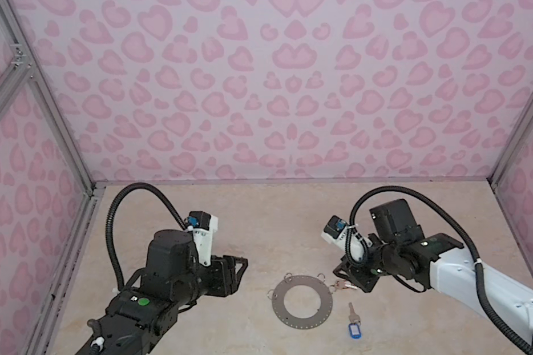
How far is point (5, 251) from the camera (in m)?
0.908
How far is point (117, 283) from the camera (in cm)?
63.7
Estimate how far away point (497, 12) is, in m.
0.902
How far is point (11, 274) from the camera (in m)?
0.934
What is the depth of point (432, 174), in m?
1.250
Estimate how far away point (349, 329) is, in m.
0.936
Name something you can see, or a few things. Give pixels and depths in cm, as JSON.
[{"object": "key with blue tag", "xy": [355, 332], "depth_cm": 92.9}, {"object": "left diagonal aluminium strut", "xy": [17, 71], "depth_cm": 90.1}]
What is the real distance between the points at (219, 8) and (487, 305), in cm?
76.5
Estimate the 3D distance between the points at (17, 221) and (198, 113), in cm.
48.7
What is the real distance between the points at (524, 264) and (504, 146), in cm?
32.8
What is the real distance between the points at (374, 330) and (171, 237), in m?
0.527
